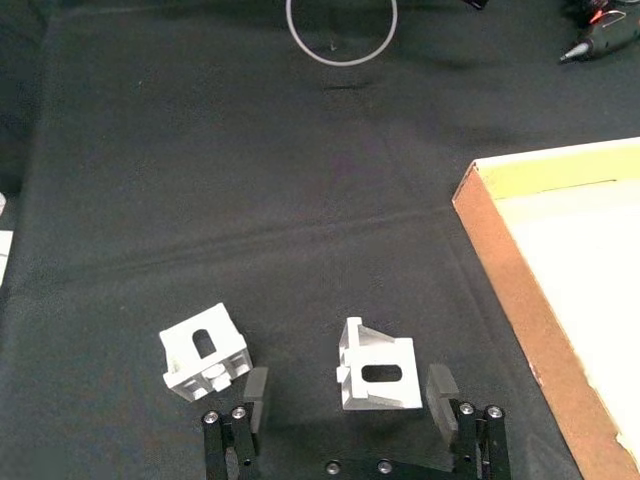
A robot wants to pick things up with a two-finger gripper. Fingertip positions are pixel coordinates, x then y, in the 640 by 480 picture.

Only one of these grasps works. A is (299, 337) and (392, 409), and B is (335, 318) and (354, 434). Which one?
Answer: B

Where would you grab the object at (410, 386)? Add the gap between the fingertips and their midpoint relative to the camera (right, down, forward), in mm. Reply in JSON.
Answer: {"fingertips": [[364, 443], [367, 308]], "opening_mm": 66, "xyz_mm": [24, 65, 196]}

